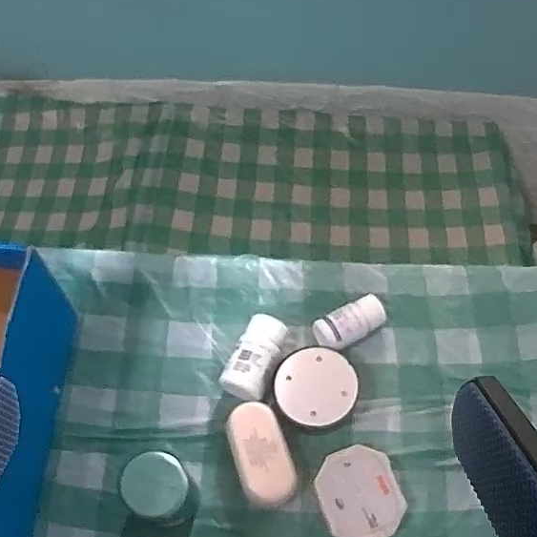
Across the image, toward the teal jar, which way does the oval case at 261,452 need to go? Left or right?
left

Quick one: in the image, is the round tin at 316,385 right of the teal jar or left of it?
right

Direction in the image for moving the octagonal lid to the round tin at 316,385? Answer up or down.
up

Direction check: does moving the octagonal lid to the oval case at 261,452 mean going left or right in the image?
left

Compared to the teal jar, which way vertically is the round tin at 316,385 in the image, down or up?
up

